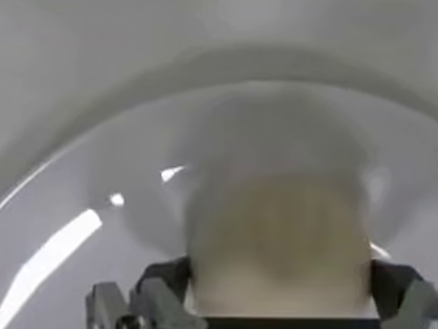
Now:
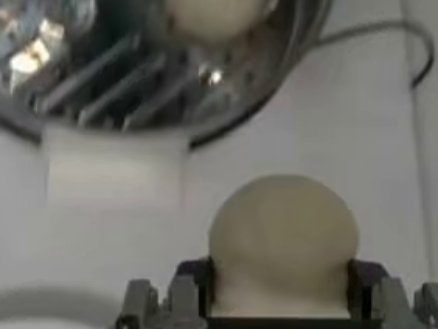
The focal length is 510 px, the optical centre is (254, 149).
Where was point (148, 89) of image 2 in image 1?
out of view
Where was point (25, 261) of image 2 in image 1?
[216, 7]
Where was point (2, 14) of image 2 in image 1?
out of view
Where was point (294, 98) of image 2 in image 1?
out of view
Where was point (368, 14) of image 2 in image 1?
out of view
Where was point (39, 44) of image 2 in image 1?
out of view
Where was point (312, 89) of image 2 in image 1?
out of view
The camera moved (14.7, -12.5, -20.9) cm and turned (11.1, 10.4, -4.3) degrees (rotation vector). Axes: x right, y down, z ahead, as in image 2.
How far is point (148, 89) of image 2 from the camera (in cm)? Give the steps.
Match in image 1: out of view, so can't triangulate
Depth by eye ≈ 37.5 cm
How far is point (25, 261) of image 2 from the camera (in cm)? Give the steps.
Match in image 1: (216, 7)
Lens distortion: small
With the camera's turn undone = (216, 7) rotated by (-11.1, -10.4, 4.3) degrees = (131, 101)
Shift in y = 101 - 261 = -160 px
Pixels from centre = 101 - 149 = -48 px
Depth = (focal length * move down - pixels from centre * move ahead) / shift = (510 * (-12.5) - (-48) * (-20.9)) / (-160) = (-6375 - 1003.2) / (-160) = -7378.2 / (-160) = 46.1 cm
